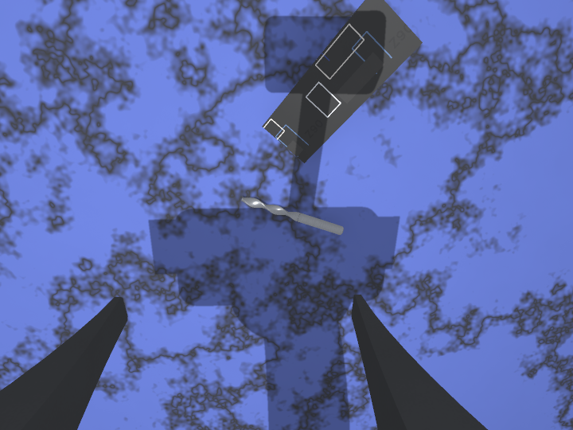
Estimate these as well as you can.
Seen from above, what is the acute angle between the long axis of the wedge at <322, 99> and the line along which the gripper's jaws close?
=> about 50 deg
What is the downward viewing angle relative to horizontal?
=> about 73 deg
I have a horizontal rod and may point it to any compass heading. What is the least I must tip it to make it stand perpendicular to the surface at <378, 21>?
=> about 69 deg
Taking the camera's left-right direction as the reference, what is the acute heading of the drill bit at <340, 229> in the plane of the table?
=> about 19 deg
